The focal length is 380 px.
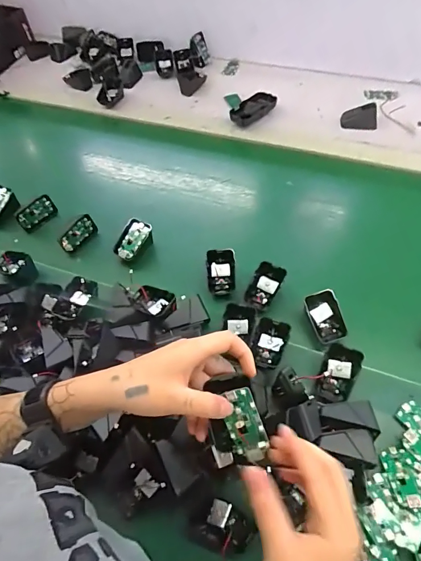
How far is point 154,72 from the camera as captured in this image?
0.947 metres

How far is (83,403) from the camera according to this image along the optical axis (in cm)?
33.8

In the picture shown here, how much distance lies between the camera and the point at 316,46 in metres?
1.126

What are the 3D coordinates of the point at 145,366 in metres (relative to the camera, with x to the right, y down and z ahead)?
(-0.057, 0.076, 0.334)

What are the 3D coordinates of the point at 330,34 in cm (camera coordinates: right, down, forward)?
(34.0, -69.4, 109.5)

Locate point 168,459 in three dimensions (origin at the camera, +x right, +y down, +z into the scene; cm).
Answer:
(-4.9, 20.6, 43.0)

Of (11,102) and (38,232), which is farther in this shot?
(11,102)

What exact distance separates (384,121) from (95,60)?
747 millimetres

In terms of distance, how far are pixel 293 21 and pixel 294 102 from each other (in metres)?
0.368

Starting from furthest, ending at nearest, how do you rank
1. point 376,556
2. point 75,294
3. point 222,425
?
point 75,294 → point 376,556 → point 222,425

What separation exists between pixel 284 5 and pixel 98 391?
1094mm

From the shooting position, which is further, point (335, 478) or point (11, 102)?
point (11, 102)

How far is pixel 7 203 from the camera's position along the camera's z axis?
697 millimetres

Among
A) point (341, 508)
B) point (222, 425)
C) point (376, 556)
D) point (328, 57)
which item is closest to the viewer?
point (341, 508)

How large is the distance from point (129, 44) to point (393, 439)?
42.65 inches

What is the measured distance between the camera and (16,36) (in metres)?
1.013

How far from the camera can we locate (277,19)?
1.034 metres

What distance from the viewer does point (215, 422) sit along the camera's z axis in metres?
0.338

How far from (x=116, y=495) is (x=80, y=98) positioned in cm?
87.3

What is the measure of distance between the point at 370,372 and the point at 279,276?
17.8cm

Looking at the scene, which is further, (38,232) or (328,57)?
(328,57)

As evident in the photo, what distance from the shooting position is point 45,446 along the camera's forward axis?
1.049 feet

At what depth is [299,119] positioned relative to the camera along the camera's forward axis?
31.89 inches
